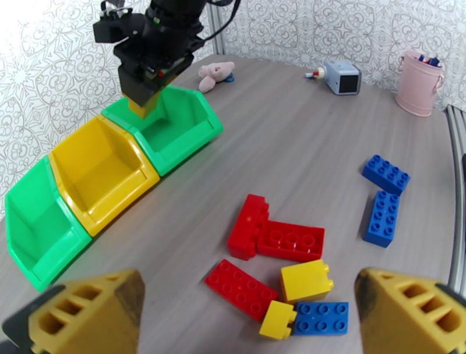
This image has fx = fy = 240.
Query: Is the green bin located at x=183, y=123 or the blue brick located at x=317, y=318 located closer to the gripper's fingertips?
A) the blue brick
B) the green bin
Result: A
Query: Someone wants to drag the yellow brick located at x=280, y=315 to the green bin located at x=183, y=123. Do they drag it right or left in the picture?
A) right
B) left
Result: B
Query: Would advancing the gripper 7 cm along its pointing direction carry the fingertips beyond the point level with the yellow brick located at x=280, y=315?
A) Yes
B) No
Result: A
Query: To get the yellow brick located at x=280, y=315 onto the green bin located at x=183, y=123, is the required image direction down or up?
A) down
B) up
Result: B
